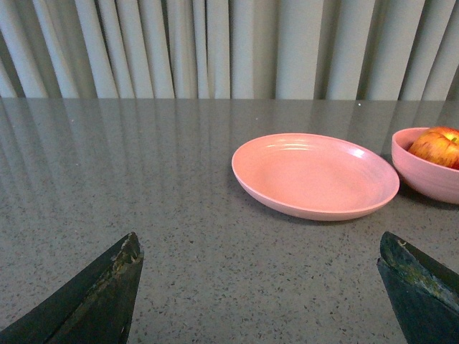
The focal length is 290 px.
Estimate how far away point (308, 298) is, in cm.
21.4
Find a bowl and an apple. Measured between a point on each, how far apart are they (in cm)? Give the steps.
Bowl: at (435, 180), depth ≈ 29.4 cm
Apple: at (437, 145), depth ≈ 32.4 cm
Offset across the image ≈ 4.7 cm
Depth offset = 32.4 − 29.4 = 3.0 cm
Straight-line distance = √(offset across the image² + depth offset²) = √(4.7² + 3.0²) = 5.6 cm
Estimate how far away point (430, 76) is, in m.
0.686
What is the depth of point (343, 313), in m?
0.203
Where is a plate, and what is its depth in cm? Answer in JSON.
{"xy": [308, 175], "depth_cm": 37.0}
